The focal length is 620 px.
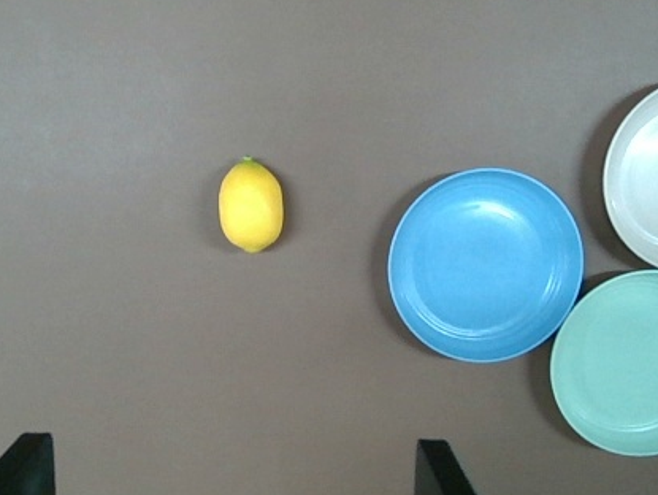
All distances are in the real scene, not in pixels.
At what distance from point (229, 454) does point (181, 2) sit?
47.7 cm

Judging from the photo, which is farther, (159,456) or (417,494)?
(159,456)

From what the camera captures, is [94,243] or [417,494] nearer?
[417,494]

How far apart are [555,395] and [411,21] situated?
1.349 feet

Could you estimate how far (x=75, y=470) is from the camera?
2.142ft

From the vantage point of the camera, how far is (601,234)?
0.665m

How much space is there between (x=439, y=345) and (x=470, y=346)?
3.2 cm

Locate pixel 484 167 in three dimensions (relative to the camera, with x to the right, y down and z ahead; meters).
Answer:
(0.159, -0.083, 0.648)

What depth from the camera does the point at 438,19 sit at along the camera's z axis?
62.5 cm

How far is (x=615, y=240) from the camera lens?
66.7 cm

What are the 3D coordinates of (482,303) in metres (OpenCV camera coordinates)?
(0.159, 0.059, 0.657)

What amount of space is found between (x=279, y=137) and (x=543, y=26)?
11.33 inches

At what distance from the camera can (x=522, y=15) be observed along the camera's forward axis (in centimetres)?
63.1

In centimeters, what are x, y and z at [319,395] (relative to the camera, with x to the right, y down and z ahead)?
(-1.1, 15.9, 66.4)

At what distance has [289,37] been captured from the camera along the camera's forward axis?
61.4cm

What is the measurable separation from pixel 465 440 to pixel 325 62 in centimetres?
42.8

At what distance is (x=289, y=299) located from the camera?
2.128 ft

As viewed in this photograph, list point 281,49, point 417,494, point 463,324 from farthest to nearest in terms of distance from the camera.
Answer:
point 463,324, point 281,49, point 417,494

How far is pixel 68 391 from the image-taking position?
25.25 inches

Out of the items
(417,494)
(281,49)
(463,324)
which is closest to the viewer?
(417,494)

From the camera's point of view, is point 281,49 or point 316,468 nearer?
point 281,49

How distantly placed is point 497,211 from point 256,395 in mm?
318

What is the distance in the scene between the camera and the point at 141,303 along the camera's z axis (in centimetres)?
63.6
